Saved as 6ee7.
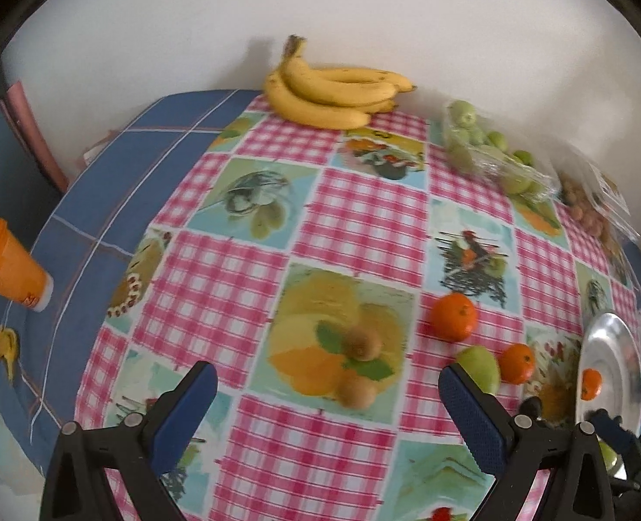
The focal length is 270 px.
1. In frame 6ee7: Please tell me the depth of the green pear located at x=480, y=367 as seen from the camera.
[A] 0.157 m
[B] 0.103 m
A
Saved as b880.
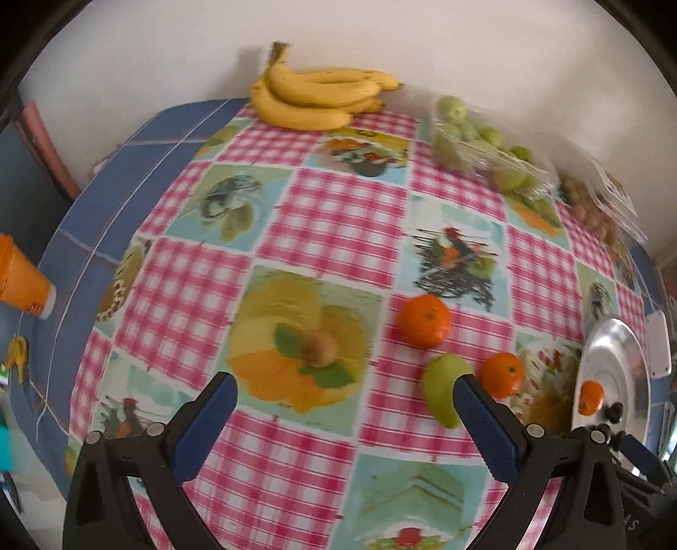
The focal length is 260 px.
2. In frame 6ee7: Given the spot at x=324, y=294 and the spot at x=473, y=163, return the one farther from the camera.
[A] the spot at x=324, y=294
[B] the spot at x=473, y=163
B
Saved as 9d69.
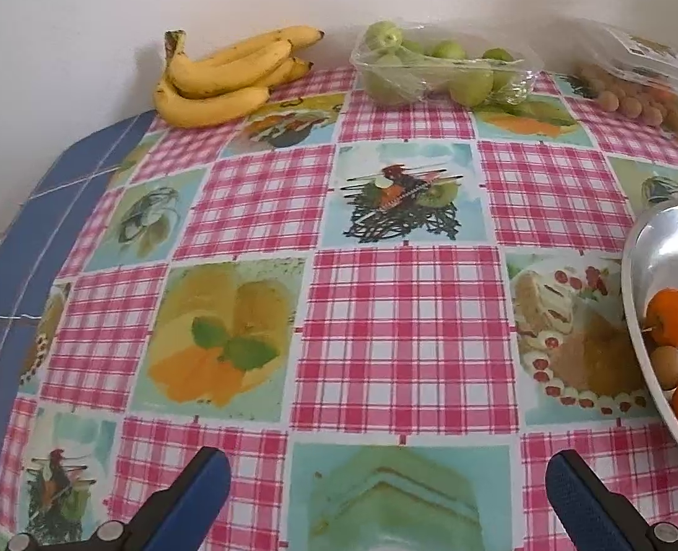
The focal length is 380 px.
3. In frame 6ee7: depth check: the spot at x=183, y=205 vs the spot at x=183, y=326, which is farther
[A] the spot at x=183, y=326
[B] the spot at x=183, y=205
B
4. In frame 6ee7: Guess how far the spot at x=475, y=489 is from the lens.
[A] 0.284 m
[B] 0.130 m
B
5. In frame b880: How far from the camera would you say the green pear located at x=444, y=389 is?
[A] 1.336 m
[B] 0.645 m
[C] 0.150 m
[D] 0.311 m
C
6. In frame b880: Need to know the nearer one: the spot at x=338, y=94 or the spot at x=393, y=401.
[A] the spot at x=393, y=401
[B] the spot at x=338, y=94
A
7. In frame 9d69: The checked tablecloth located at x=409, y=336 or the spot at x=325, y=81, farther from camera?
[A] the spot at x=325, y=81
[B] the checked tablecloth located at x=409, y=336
A
